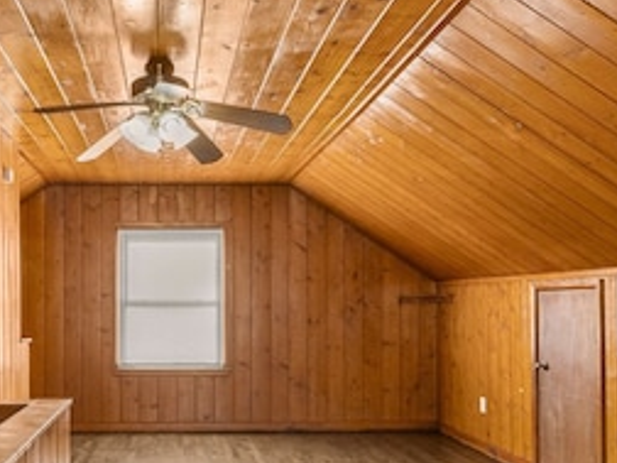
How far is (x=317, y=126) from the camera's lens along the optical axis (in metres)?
5.06

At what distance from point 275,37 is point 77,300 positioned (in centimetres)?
455

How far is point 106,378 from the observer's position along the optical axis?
7.09 metres

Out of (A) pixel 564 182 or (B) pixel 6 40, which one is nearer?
(B) pixel 6 40

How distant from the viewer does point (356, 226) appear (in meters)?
7.58

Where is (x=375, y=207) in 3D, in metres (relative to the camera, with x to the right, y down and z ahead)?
(0.51, -0.19, 6.50)

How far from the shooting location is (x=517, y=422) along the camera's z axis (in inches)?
243

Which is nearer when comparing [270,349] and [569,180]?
[569,180]

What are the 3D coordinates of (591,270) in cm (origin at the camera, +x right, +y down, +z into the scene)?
(175, 27, 528)

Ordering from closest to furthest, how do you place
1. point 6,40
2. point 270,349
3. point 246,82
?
point 6,40 → point 246,82 → point 270,349

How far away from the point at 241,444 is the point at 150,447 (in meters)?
0.81

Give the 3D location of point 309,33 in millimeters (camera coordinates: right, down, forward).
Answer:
(-16, -828, 3354)

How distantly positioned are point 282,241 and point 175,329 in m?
1.36

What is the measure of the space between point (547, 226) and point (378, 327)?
299 centimetres

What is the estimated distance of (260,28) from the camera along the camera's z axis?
3.26m

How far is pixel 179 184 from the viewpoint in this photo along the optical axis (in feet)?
24.1

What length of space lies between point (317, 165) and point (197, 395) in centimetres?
255

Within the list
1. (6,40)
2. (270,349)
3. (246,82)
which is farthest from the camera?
(270,349)

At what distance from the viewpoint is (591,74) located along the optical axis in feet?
10.4

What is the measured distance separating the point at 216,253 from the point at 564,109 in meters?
4.48

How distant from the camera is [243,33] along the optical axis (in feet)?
10.8

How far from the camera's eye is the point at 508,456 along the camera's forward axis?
6.27 m

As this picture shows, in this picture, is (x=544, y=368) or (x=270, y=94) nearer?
(x=270, y=94)
